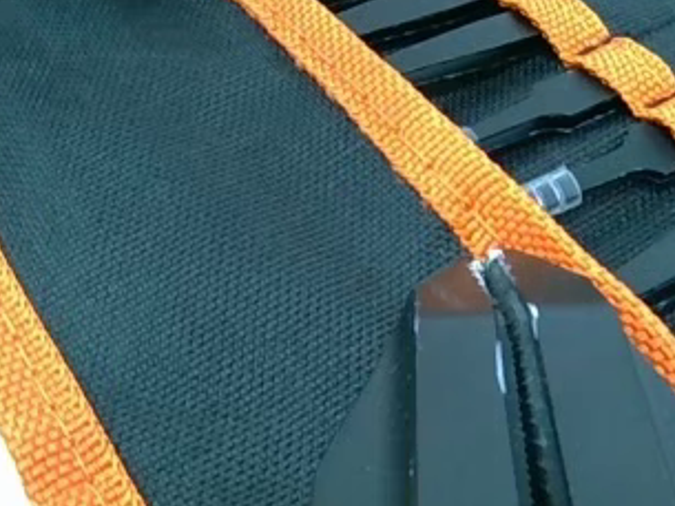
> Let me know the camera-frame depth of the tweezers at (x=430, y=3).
5.7 in
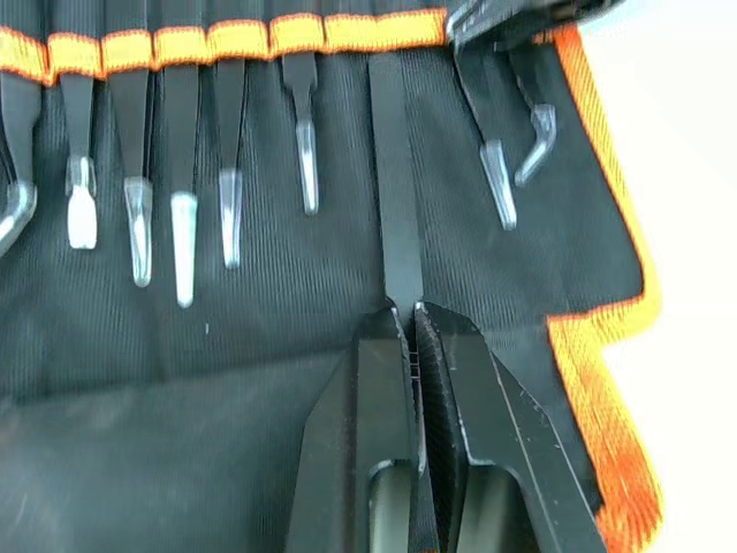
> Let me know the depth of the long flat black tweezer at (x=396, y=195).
4.5 in
